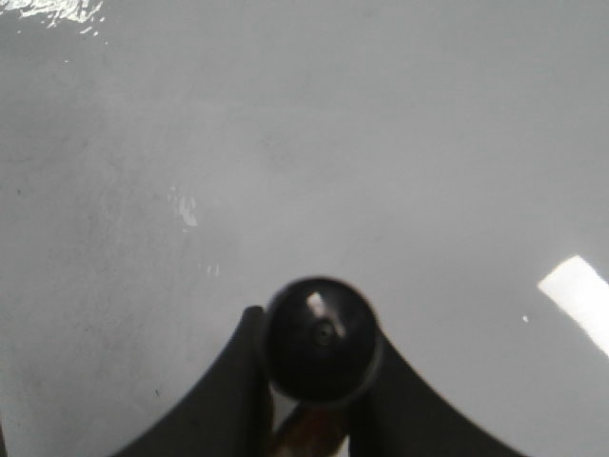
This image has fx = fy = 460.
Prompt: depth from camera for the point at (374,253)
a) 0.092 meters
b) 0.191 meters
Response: b

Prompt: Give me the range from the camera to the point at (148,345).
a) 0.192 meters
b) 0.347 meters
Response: a

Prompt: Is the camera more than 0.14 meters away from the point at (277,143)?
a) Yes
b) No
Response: a

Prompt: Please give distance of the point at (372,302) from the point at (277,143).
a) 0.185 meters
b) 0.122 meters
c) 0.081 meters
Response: c

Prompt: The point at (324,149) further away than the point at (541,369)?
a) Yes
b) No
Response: a

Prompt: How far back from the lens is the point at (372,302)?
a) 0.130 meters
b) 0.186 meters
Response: b

